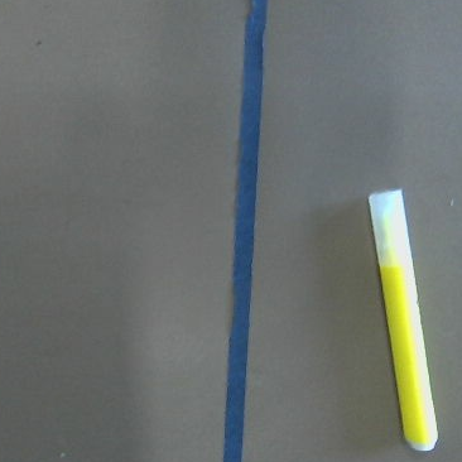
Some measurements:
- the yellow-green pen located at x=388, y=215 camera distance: 0.291 meters
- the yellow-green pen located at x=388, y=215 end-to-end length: 0.134 meters
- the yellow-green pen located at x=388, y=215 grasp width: 0.015 meters
